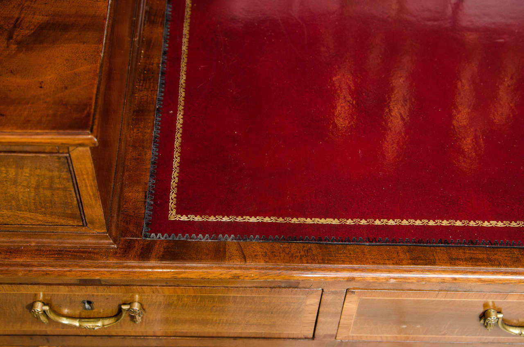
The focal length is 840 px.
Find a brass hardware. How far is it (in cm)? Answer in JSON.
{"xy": [87, 322], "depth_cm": 94.7}
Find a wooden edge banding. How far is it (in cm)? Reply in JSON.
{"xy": [87, 188], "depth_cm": 83.8}
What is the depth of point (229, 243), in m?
0.904
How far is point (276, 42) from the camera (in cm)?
108.5
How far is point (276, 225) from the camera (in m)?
0.920
